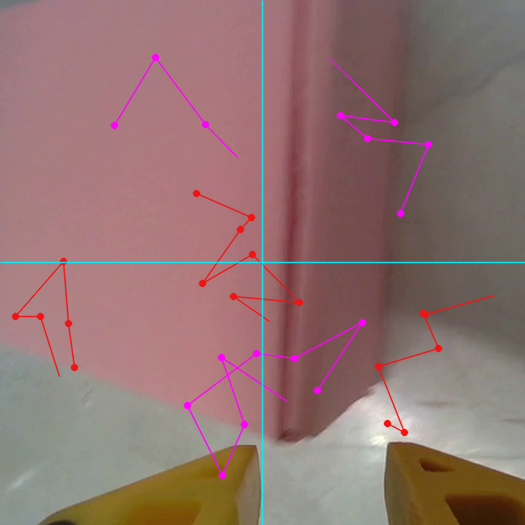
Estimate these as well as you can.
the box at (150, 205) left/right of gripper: left
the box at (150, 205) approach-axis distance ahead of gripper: 45 millimeters
